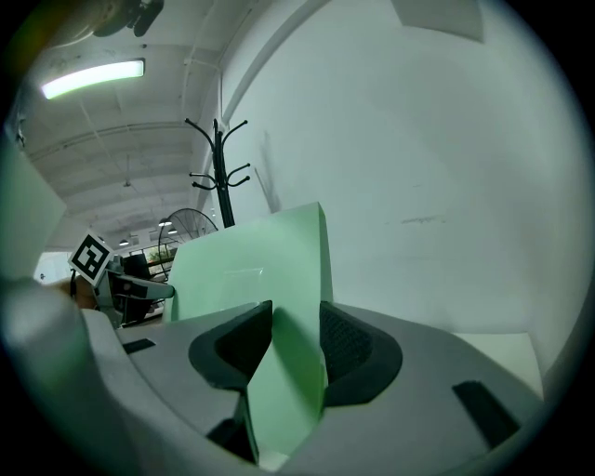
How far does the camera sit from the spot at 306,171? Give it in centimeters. Close to 51 centimeters.
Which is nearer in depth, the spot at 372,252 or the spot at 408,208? Should be the spot at 408,208.
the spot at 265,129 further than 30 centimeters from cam yes
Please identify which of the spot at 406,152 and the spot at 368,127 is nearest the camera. The spot at 406,152 is nearer.
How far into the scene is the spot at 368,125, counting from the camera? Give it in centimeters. That's 31 centimeters.
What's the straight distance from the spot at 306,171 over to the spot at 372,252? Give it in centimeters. My estimate is 37 centimeters.
